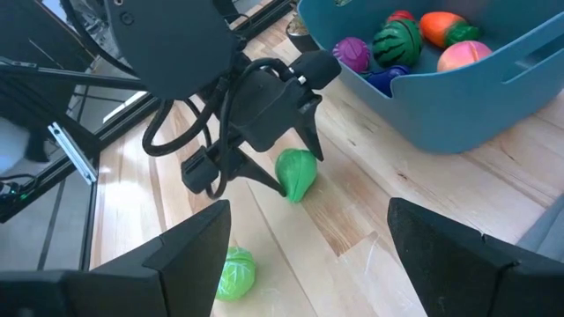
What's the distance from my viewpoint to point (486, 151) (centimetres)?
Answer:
Relative to the camera, point (486, 151) sits at a depth of 26.8 centimetres.
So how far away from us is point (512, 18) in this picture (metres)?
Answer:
Point (512, 18) has a depth from the camera of 0.298 metres.
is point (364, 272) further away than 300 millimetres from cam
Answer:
no
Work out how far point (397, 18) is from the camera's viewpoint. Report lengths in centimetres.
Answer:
Point (397, 18) sits 37.0 centimetres from the camera.
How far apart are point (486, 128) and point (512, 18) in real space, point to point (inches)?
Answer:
Point (486, 128) and point (512, 18) are 6.0 inches apart.
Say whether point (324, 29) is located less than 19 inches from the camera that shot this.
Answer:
yes
